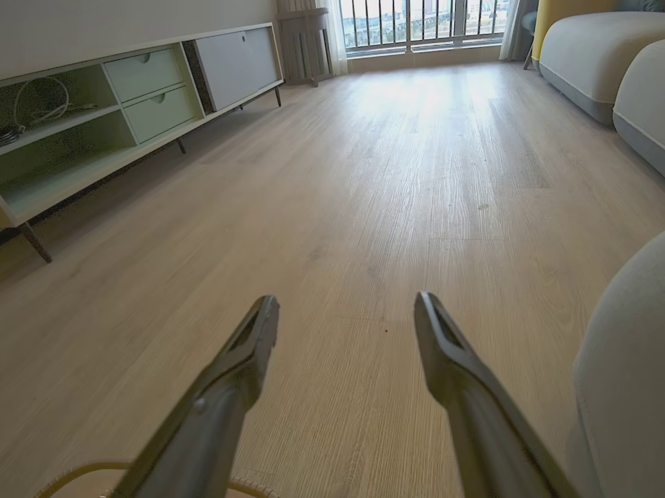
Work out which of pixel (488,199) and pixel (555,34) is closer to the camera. pixel (488,199)
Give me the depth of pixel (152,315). 796 millimetres
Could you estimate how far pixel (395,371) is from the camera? 573 millimetres
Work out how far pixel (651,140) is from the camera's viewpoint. 910 millimetres
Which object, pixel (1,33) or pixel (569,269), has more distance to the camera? pixel (1,33)
